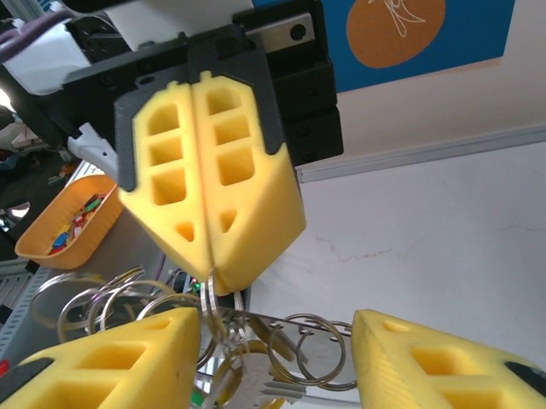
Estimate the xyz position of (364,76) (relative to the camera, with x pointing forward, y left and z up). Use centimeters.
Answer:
(63.6, -17.8, 24.5)

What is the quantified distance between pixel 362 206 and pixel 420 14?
1.111 feet

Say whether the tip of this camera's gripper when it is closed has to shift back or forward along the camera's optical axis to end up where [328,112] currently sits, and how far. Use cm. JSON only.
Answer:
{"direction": "forward", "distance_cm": 4.8}

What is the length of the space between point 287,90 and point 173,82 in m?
0.047

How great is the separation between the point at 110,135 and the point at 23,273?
2.554 feet

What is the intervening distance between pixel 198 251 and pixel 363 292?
0.462 m

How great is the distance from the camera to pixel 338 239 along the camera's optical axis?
579mm

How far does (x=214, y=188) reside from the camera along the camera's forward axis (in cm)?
8.9

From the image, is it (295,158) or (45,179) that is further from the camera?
(45,179)

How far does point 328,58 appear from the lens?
0.442 feet

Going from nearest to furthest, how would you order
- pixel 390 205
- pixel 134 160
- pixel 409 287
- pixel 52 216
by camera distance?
1. pixel 134 160
2. pixel 409 287
3. pixel 390 205
4. pixel 52 216

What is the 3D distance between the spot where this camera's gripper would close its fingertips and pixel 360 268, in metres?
0.462

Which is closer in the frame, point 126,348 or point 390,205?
point 126,348

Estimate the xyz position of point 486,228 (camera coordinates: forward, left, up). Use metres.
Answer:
(0.519, -0.337, -0.038)

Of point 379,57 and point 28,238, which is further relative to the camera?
point 28,238

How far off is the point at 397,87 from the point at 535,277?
1.316 ft

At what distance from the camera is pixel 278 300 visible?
530mm

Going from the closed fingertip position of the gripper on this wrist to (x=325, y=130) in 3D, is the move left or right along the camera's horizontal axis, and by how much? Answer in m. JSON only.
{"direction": "right", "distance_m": 0.022}

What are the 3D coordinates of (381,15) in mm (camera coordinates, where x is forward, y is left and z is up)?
(558, -185, 317)

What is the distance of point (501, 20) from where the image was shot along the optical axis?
0.561 metres

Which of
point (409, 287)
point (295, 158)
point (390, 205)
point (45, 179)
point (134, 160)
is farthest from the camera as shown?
point (45, 179)

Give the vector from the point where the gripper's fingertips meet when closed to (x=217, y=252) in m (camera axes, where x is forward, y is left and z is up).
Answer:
(-0.012, 0.014, 0.022)

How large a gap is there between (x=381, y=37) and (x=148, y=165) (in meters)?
0.609

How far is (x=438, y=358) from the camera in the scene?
0.234 feet

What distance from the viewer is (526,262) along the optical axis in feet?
1.532

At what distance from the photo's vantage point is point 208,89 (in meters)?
0.102

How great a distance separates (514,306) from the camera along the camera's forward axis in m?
0.432
